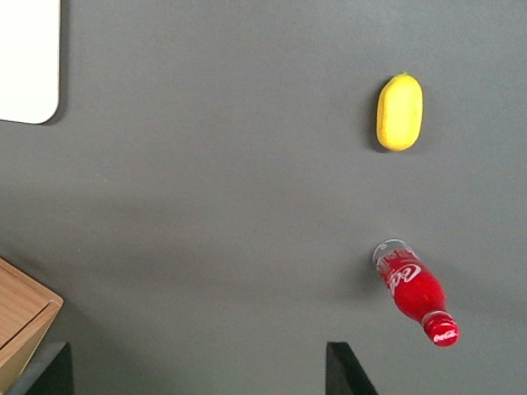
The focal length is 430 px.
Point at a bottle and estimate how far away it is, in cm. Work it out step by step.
Position in the image: (415, 291)
Endpoints: (400, 308), (436, 278)
Size in the image = √((436 - 400)² + (308 - 278)²) = 47 px
Real size ≈ 5.1 cm
Depth = focal length × real size / size in the image = 430 × 5.1 / 47 = 46.7 cm
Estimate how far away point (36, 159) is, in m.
0.58
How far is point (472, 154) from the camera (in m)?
0.53
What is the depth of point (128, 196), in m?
0.58
